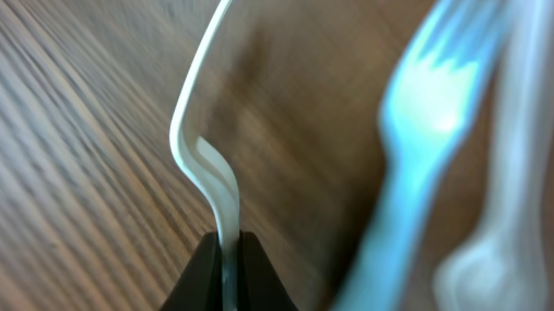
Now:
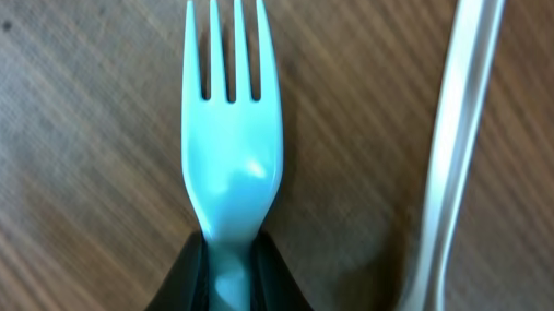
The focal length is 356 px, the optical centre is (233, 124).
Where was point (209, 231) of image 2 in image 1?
moved
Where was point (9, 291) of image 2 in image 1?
[159, 227]
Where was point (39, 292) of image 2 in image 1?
[185, 228]
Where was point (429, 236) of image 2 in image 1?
[510, 172]
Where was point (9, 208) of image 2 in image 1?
[164, 157]
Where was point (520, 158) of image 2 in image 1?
out of view
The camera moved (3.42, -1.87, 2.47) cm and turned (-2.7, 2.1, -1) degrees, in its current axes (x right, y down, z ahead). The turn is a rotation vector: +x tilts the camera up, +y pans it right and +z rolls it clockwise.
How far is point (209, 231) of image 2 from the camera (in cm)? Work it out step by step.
Match in image 1: it moved, so can't triangulate
Depth ≈ 8.8 cm
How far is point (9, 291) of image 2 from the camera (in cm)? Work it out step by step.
Match in image 1: (159, 227)
Lens distortion: small
With the camera's turn undone = (159, 227) rotated by (2.7, -2.1, 1) degrees = (145, 208)
Disparity in x = 145 − 9 = 136 px
Pixels from centre = 145 − 233 = -88 px
Depth = (focal length × move right − pixels from centre × move ahead) ÷ disparity = (356 × 3.42 − (-88) × 2.47) ÷ 136 = (1217.52 − (-217.36)) ÷ 136 = 1434.88 ÷ 136 = 10.6 cm
